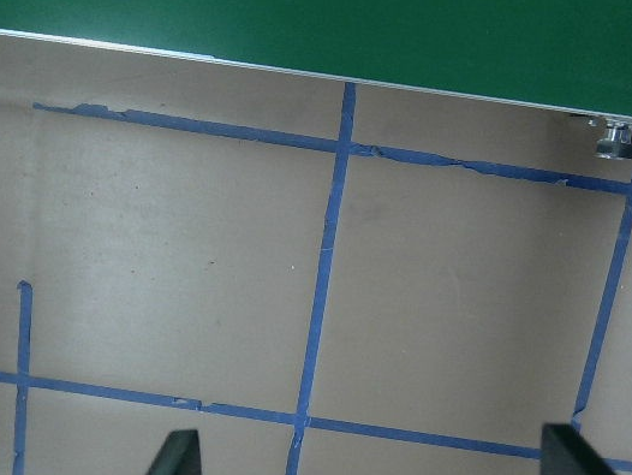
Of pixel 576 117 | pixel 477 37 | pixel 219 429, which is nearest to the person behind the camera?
pixel 477 37

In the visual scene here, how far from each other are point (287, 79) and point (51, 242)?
0.239 meters

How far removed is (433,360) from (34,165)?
0.370 m

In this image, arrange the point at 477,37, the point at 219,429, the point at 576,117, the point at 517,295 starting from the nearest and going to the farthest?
the point at 477,37, the point at 576,117, the point at 517,295, the point at 219,429

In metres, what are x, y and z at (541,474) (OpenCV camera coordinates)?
(0.058, 0.061, 0.144)

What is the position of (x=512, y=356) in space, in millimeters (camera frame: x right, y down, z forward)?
(168, 102, 477)

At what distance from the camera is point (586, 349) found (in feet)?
1.553

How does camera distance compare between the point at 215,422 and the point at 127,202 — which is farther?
the point at 215,422

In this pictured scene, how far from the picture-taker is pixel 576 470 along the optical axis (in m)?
0.122

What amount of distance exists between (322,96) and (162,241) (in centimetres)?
17.7

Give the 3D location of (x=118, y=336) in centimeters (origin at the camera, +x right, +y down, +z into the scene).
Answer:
(-17.0, 8.5, 48.5)

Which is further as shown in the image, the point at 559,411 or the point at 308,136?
the point at 559,411

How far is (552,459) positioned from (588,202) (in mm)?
363

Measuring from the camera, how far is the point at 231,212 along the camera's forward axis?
46.2 cm

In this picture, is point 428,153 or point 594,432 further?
point 594,432

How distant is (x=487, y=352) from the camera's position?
47.7 centimetres

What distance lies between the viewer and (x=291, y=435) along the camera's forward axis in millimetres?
497

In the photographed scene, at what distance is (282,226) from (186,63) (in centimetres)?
15.0

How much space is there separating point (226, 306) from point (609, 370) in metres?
0.334

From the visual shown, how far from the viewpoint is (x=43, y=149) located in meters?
0.457

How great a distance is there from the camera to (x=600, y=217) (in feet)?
1.484

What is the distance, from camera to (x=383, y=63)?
1.203ft

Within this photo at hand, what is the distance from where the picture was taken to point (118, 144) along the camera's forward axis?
0.455m
